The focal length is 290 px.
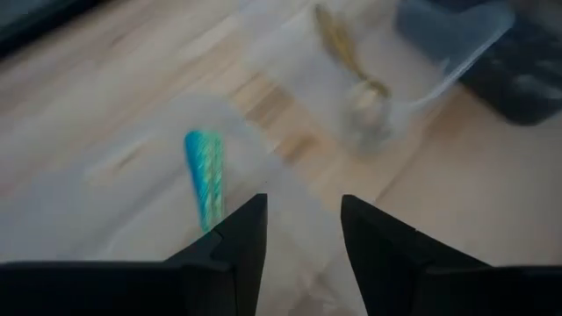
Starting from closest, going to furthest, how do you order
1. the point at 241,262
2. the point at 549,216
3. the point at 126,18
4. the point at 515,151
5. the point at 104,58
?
the point at 241,262, the point at 549,216, the point at 515,151, the point at 104,58, the point at 126,18

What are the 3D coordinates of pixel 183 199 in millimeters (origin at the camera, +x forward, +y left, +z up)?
(221, 77, -30)

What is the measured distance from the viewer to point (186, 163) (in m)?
0.235

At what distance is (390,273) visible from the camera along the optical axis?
2.69 inches

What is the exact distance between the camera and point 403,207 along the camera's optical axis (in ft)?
0.725

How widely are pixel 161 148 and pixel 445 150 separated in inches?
9.63

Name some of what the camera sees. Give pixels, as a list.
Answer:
- teal handle (204,175)

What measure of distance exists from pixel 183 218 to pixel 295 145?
0.353ft

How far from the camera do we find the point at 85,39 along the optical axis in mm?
301

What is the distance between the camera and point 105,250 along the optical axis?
0.662ft

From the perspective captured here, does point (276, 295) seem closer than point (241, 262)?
No

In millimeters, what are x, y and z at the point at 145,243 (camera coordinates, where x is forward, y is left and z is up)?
(205, 100, -60)

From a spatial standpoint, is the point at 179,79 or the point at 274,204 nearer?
the point at 274,204

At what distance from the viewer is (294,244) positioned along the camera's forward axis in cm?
20.7

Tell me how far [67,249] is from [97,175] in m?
0.058

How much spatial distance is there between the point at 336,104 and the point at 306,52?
2.88 inches

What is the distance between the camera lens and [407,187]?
0.229 metres

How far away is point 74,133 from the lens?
9.71 inches
